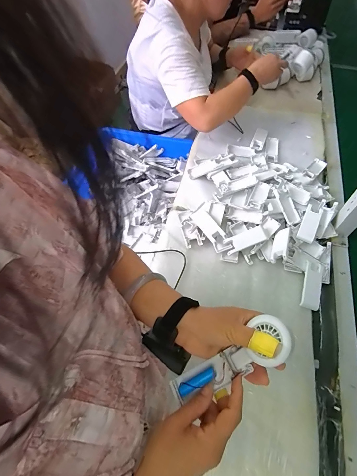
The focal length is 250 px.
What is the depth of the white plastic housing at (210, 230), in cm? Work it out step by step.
Opposite edges: (218, 202), (218, 252)
Physical span ≈ 12.0 cm
Apparent span = 252 - 202 = 50 px
Depth = focal length * physical span / apparent span = 250 * 12.0 / 50 = 60.0 cm
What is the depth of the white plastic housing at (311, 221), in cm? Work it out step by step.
Opposite edges: (317, 200), (303, 242)
Physical span ≈ 10.7 cm
Apparent span = sqrt((317 - 303)^2 + (242 - 200)^2) = 44 px
Depth = focal length * physical span / apparent span = 250 * 10.7 / 44 = 60.8 cm
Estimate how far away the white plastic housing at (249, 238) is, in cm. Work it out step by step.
Opposite edges: (228, 252), (280, 224)
Physical span ≈ 14.1 cm
Apparent span = sqrt((280 - 228)^2 + (252 - 224)^2) = 59 px
Depth = focal length * physical span / apparent span = 250 * 14.1 / 59 = 59.7 cm
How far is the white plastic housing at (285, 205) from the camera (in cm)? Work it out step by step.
Opposite edges: (278, 189), (294, 225)
Physical span ≈ 9.9 cm
Apparent span = sqrt((294 - 278)^2 + (225 - 189)^2) = 39 px
Depth = focal length * physical span / apparent span = 250 * 9.9 / 39 = 63.5 cm
